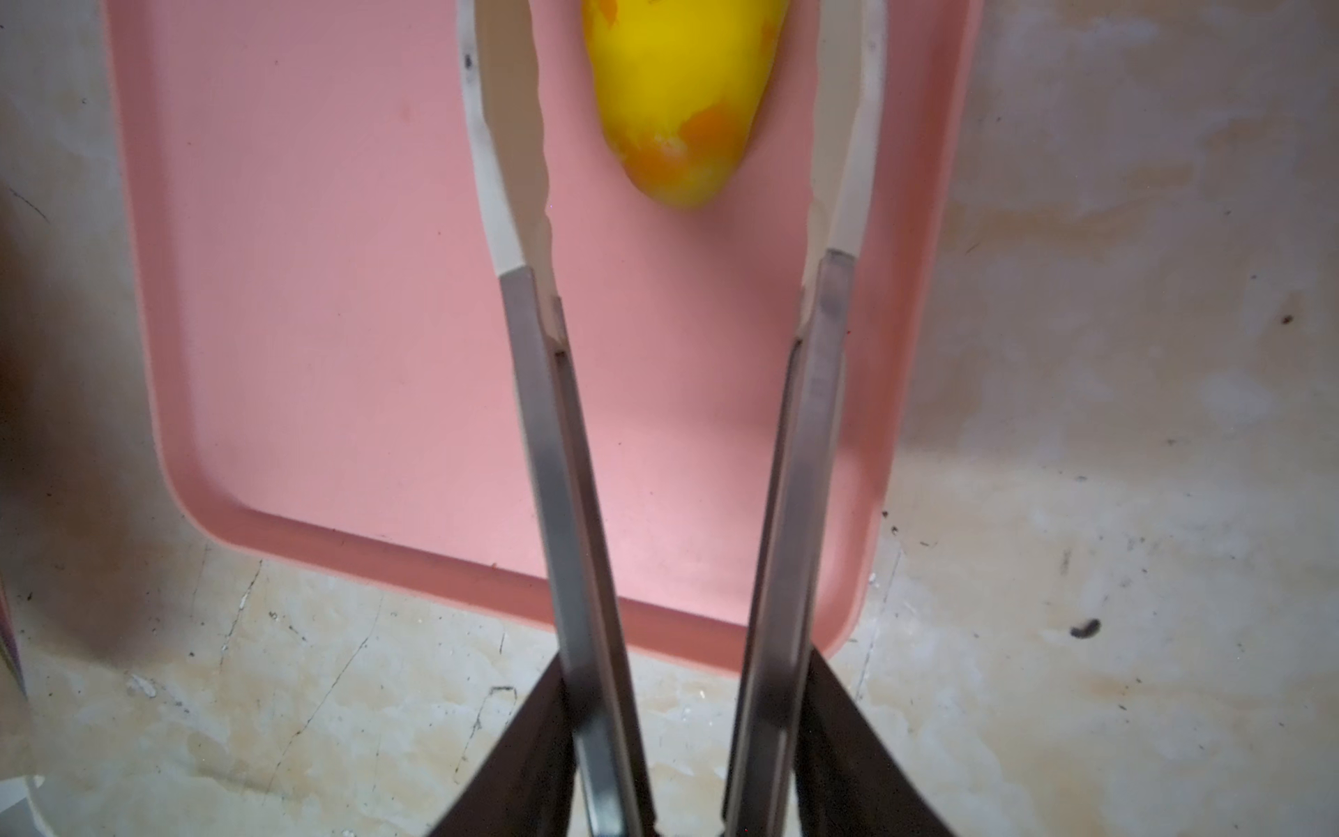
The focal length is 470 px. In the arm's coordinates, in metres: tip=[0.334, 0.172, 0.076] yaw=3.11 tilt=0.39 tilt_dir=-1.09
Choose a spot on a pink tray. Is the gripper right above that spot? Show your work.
Pink tray: pixel (337, 428)
Spot straight below the gripper: (673, 677)
Error right in the image ≈ -0.144 m
Error up in the image ≈ 0.032 m
Image right, in the arm's axes = (cos(yaw), sin(yaw)) = (cos(3.11), sin(3.11)) = (-1.000, 0.032)
Image up, in the arm's axes = (-sin(yaw), cos(yaw)) = (-0.032, -1.000)
Move = error right × image right + error up × image up = -0.144 × (-1.000, 0.032) + 0.032 × (-0.032, -1.000) = (0.143, -0.037) m
Goal = tip + move = (0.334, 0.172) + (0.143, -0.037) = (0.477, 0.135) m
Distance to move = √(0.143² + (-0.037)²) = 0.148 m
Lined up (within 0.02 m)? 0.148 ≥ 0.02, so no
